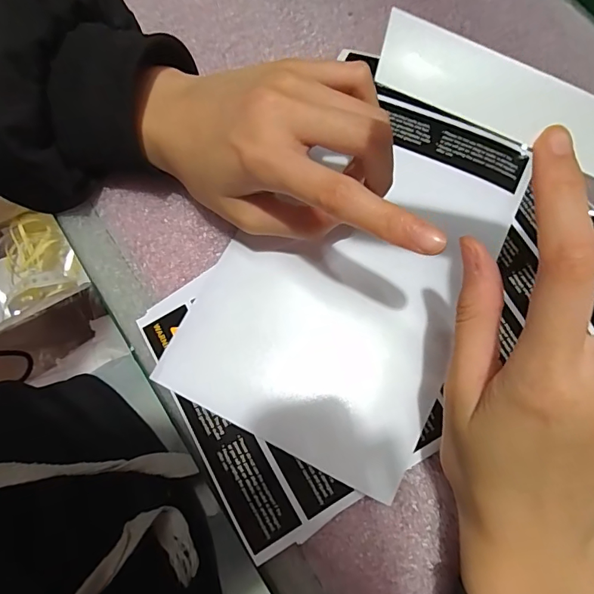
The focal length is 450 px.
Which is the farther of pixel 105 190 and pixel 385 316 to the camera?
pixel 105 190

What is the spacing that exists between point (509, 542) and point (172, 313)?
17.6 cm

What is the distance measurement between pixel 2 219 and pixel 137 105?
87.1 centimetres

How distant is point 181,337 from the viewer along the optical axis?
0.232 meters

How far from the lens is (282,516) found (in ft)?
0.687

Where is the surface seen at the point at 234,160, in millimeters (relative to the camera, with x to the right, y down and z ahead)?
(-26, -57, 189)

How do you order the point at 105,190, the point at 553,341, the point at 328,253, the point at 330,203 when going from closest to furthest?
the point at 553,341 < the point at 330,203 < the point at 328,253 < the point at 105,190

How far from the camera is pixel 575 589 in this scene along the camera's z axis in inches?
6.03

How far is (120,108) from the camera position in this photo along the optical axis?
208 mm

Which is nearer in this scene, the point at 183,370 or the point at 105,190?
the point at 183,370

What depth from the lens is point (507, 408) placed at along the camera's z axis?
14.2 cm

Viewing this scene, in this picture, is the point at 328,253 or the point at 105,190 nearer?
the point at 328,253

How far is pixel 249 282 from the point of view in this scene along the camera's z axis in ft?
0.783

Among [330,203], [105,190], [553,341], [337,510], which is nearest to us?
[553,341]

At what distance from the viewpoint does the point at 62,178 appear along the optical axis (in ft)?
0.759

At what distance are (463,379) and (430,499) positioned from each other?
0.271ft

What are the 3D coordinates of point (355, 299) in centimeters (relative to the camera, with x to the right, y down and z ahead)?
(2.9, 0.1, 22.7)

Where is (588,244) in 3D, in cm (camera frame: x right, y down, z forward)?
(7.8, -1.4, 12.2)

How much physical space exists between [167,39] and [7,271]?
91.1 centimetres

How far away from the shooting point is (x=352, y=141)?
0.592ft

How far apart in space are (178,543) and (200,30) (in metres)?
0.411

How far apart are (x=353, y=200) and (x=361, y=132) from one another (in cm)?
3.6

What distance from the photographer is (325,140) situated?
0.182 m
